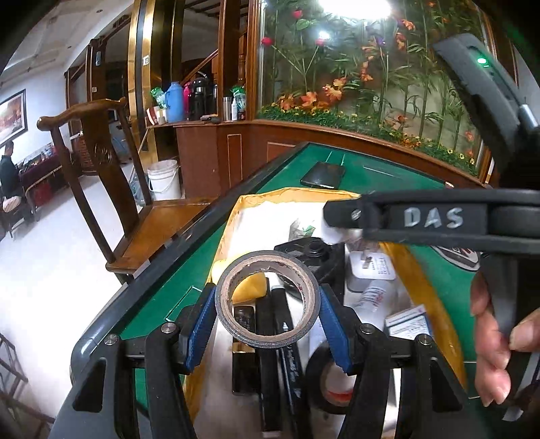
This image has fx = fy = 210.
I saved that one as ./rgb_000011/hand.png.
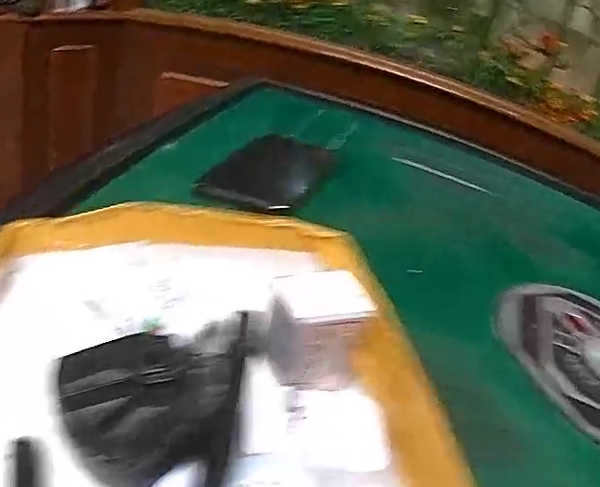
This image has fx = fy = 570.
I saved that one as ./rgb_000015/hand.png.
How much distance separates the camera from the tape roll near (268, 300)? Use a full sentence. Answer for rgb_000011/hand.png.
The z-distance from the camera to the tape roll near (268, 300) is 168 millimetres.
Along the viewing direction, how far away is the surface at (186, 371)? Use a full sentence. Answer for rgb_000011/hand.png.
Seen from the camera, the surface at (186, 371) lies at a depth of 60 millimetres.
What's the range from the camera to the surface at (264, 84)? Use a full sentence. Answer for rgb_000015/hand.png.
The distance between the camera and the surface at (264, 84) comes out to 746 millimetres.
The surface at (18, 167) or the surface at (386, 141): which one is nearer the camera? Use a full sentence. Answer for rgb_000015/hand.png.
Between the surface at (18, 167) and the surface at (386, 141), the one more in the foreground is the surface at (386, 141).
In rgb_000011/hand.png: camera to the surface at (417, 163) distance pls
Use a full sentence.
The surface at (417, 163) is at a depth of 1030 millimetres.
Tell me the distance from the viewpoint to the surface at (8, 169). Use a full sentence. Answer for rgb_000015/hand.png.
The surface at (8, 169) is at a depth of 1450 millimetres.
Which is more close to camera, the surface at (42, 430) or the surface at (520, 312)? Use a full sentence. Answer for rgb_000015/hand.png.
Looking at the surface at (42, 430) and the surface at (520, 312), what sits nearer the lens is the surface at (42, 430).
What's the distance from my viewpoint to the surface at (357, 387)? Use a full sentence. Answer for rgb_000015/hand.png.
The surface at (357, 387) lies at roughly 240 millimetres from the camera.
